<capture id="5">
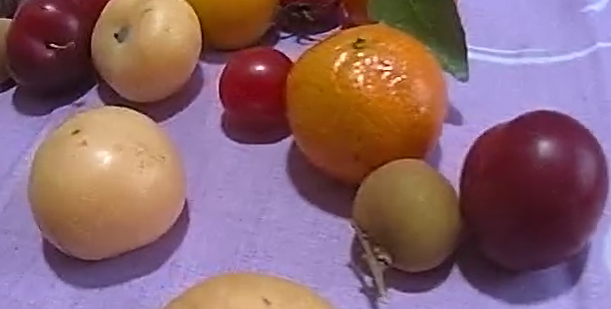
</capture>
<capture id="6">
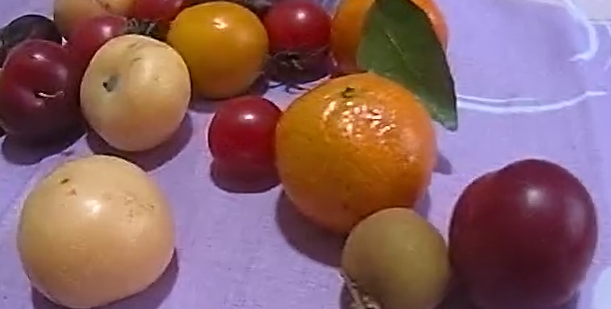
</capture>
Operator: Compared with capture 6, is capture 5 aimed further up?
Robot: No
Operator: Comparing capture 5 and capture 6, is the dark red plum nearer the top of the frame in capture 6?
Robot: No
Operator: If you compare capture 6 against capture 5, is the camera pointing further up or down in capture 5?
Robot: Down
